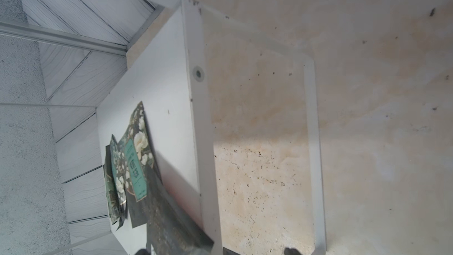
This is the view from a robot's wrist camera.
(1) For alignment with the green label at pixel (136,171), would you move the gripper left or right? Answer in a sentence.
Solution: To reach the green label at pixel (136,171), the hand has to go left.
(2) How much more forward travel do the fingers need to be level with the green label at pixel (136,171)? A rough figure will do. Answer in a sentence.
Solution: To be level with the green label at pixel (136,171), the gripper must still advance 0.08 meters.
